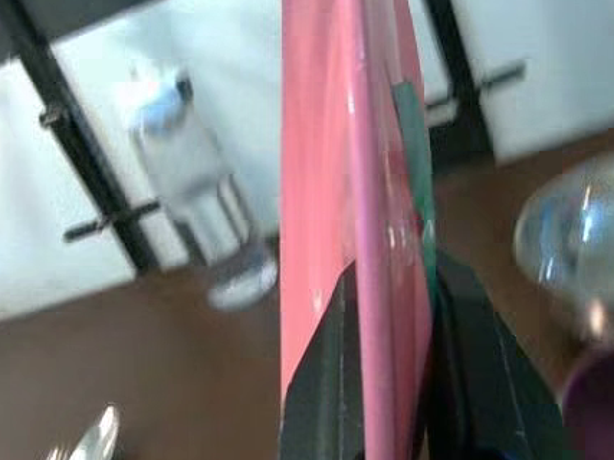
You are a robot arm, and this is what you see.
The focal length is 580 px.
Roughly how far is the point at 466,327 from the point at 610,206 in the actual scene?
About 0.357 m, straight-line.
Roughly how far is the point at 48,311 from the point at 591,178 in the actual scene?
About 0.710 m, straight-line.
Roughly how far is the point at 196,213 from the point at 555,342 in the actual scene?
About 0.325 m, straight-line.
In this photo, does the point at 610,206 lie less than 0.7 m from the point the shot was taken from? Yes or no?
yes
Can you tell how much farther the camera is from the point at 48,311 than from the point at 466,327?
Estimated 0.738 m.
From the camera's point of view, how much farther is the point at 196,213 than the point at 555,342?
About 0.171 m further away.
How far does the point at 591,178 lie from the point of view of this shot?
0.393 m from the camera.
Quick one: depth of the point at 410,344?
0.074 m from the camera.
